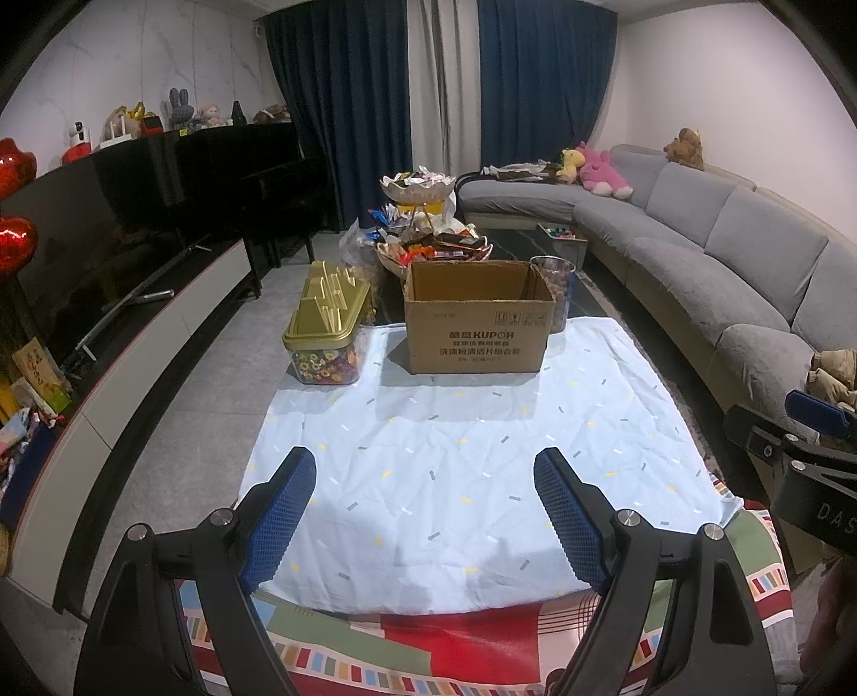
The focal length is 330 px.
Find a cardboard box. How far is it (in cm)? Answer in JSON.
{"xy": [471, 315], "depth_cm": 49.1}
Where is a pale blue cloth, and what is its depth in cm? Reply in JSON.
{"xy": [423, 515], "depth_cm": 37.8}
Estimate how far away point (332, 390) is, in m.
0.557
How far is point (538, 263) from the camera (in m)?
0.642
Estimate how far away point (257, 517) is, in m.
0.073
